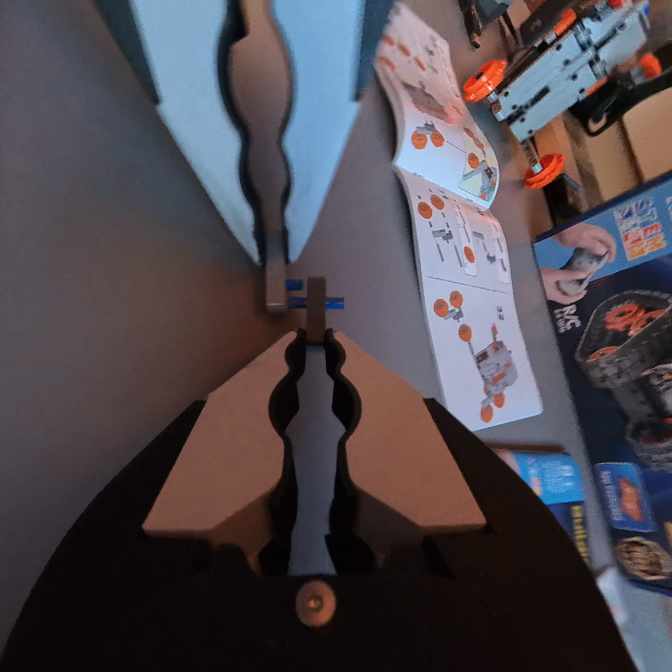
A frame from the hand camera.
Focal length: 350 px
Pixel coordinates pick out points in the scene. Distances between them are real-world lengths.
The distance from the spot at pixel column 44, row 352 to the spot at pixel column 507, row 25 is 69 centimeters.
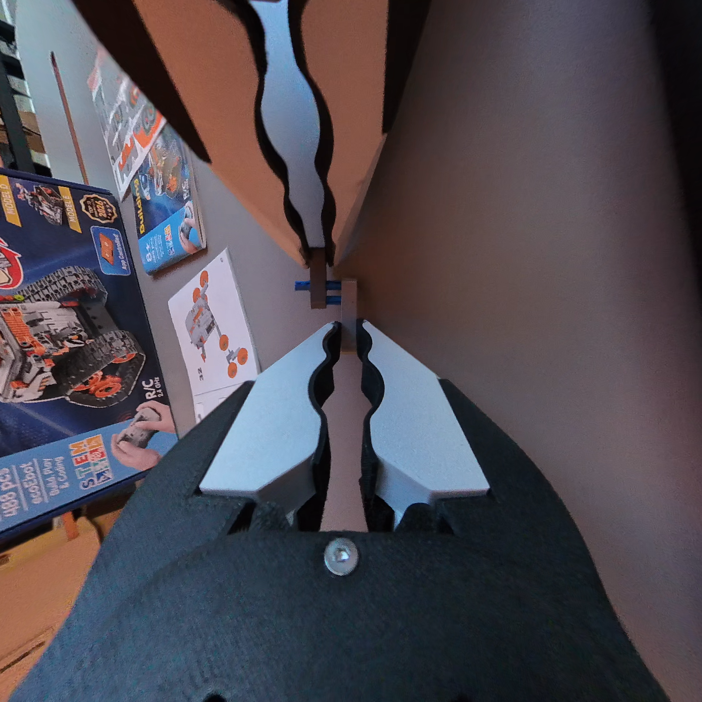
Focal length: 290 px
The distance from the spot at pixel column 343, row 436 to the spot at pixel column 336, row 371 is 4 centimeters.
